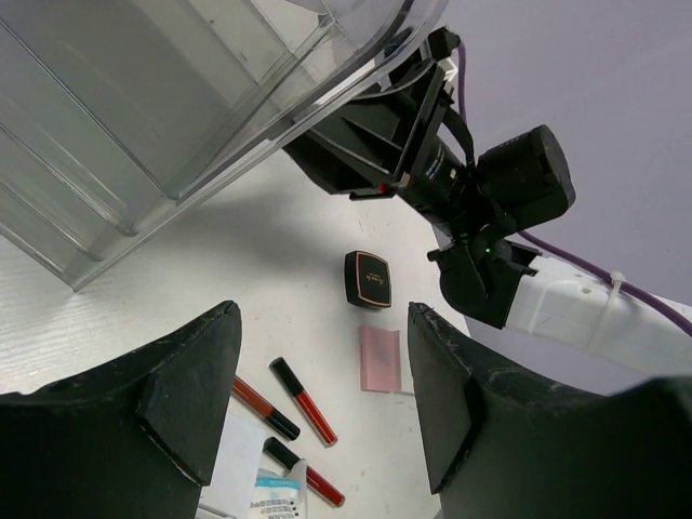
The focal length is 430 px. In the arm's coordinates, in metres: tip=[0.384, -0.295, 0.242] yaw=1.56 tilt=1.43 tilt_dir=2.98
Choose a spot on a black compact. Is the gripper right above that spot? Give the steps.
Black compact: pixel (366, 270)
Where the gripper would land: (91, 392)
Error right in the picture ~ 0.257 m
Error up in the picture ~ 0.177 m
Picture right, in the arm's axes = (cos(yaw), sin(yaw)) = (cos(1.56), sin(1.56)) = (0.011, 1.000)
Picture up, in the arm's axes = (-sin(yaw), cos(yaw)) = (-1.000, 0.011)
Move = error right * picture right + error up * picture up = 0.257 * (0.011, 1.000) + 0.177 * (-1.000, 0.011) = (-0.174, 0.259) m
Target = tip + move = (0.384, -0.295) + (-0.174, 0.259) = (0.210, -0.036) m
Length of the move = sqrt((-0.174)**2 + 0.259**2) = 0.312 m
Lined up (within 0.02 m)? 0.312 >= 0.02, so no
